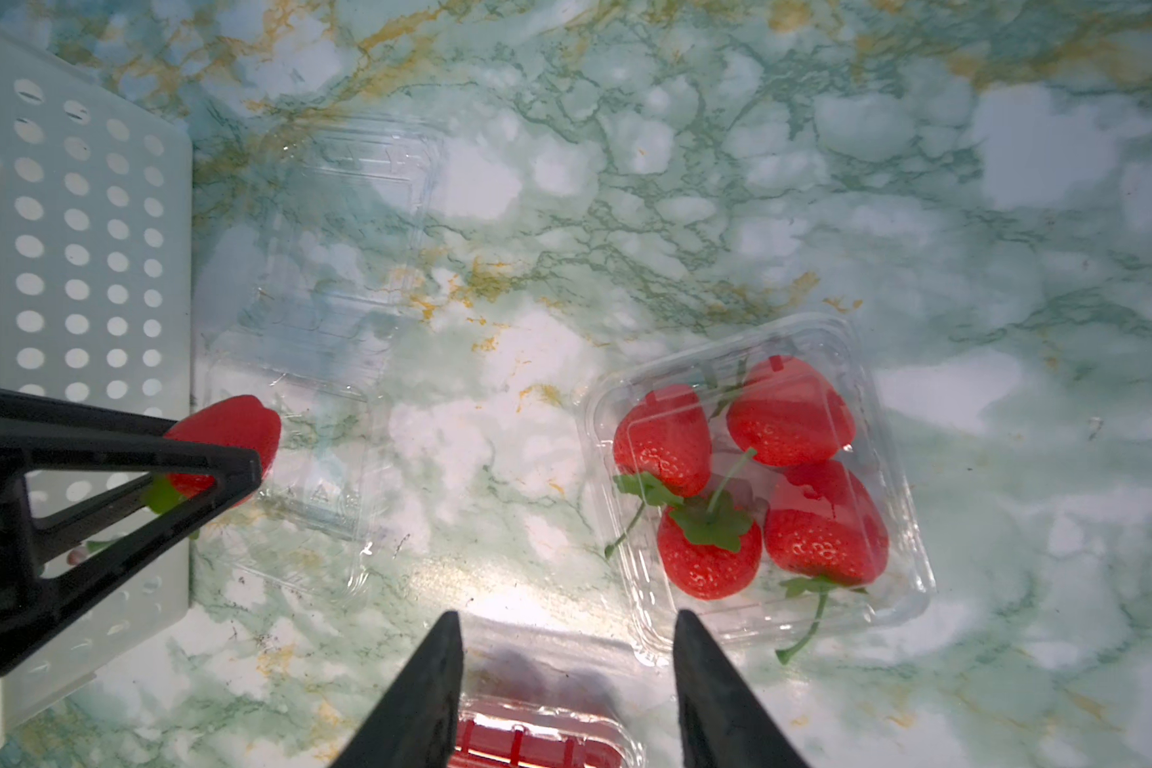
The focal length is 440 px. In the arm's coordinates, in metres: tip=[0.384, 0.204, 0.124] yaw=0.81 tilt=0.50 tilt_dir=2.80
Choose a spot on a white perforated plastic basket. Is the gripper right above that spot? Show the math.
White perforated plastic basket: pixel (78, 253)
Where the gripper would land: (608, 501)
Gap right in the image ≈ -0.243 m
Gap up in the image ≈ 0.106 m
Image right, in the arm's axes = (cos(yaw), sin(yaw)) = (cos(0.81), sin(0.81)) = (0.689, 0.724)
Image up, in the arm's axes = (-sin(yaw), cos(yaw)) = (-0.724, 0.689)
Move = gap right × image right + gap up × image up = -0.243 × (0.689, 0.724) + 0.106 × (-0.724, 0.689) = (-0.244, -0.103) m
New position = tip + move = (0.384, 0.204) + (-0.244, -0.103) = (0.140, 0.101) m
Distance to move = √((-0.244)² + (-0.103)²) = 0.265 m
Lined up (within 0.02 m)? 0.265 ≥ 0.02, so no
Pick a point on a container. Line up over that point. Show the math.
Container: pixel (786, 400)
Where the gripper would land: (608, 501)
Gap right in the image ≈ 0.065 m
Gap up in the image ≈ 0.046 m
Image right, in the arm's axes = (cos(yaw), sin(yaw)) = (cos(0.81), sin(0.81)) = (0.689, 0.724)
Image up, in the arm's axes = (-sin(yaw), cos(yaw)) = (-0.724, 0.689)
Move = gap right × image right + gap up × image up = 0.065 × (0.689, 0.724) + 0.046 × (-0.724, 0.689) = (0.011, 0.079) m
New position = tip + move = (0.384, 0.204) + (0.011, 0.079) = (0.395, 0.283) m
Distance to move = √(0.011² + 0.079²) = 0.080 m
Lined up to begin with (within 0.02 m)? 0.080 ≥ 0.02, so no
